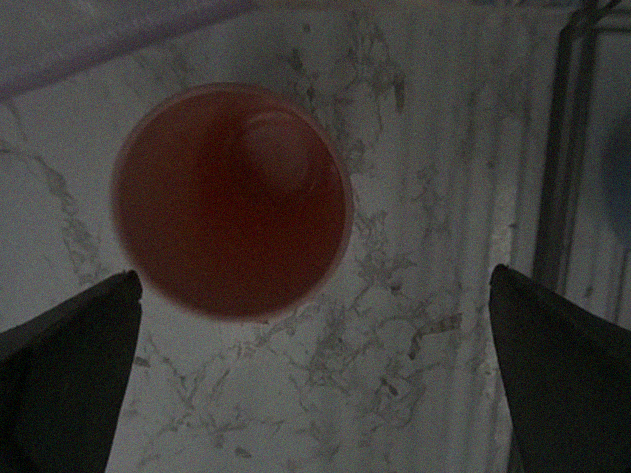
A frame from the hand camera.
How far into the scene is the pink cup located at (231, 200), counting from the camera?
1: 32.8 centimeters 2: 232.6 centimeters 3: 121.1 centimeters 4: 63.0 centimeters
1
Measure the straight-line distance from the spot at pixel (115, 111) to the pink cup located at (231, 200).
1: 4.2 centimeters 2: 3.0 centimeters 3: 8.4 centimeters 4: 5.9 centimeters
3
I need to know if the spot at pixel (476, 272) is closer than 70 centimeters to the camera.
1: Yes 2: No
1
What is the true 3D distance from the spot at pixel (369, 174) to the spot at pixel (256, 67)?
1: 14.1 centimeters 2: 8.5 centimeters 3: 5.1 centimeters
2
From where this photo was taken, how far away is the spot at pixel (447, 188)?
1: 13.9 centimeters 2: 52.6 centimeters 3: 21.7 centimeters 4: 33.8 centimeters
4
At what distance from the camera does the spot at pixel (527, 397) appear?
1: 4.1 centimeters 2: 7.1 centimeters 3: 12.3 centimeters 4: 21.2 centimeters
3
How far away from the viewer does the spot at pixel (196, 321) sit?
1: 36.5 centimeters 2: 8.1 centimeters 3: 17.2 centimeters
1
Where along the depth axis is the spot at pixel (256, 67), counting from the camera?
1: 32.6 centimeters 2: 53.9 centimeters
1
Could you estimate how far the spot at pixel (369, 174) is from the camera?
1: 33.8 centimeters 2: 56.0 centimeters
1
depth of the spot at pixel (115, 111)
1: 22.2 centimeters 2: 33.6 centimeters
2
